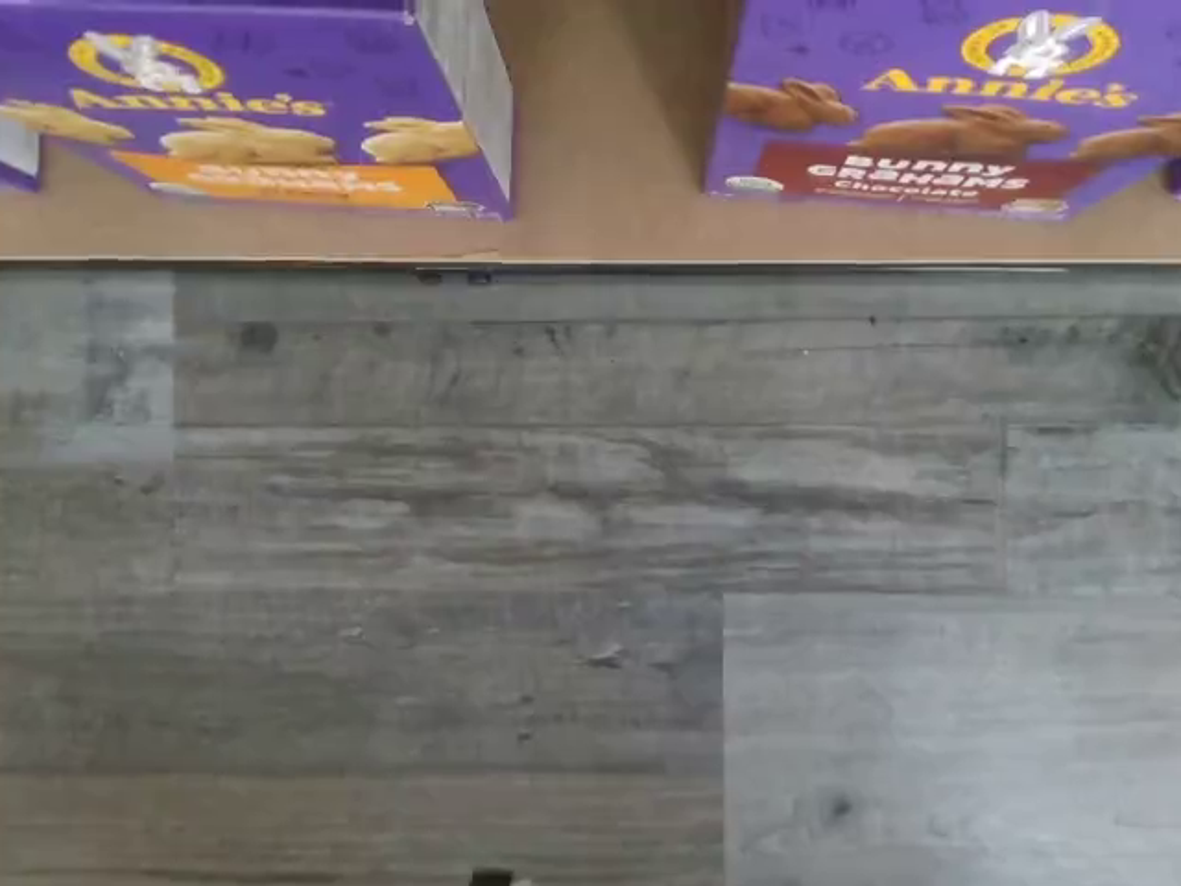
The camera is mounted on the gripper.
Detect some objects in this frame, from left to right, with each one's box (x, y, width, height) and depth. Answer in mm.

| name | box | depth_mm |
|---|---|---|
| purple cracker box | [0, 0, 513, 218] | 288 |
| purple cracker box | [0, 118, 41, 72] | 420 |
| purple cracker box | [707, 0, 474, 220] | 298 |

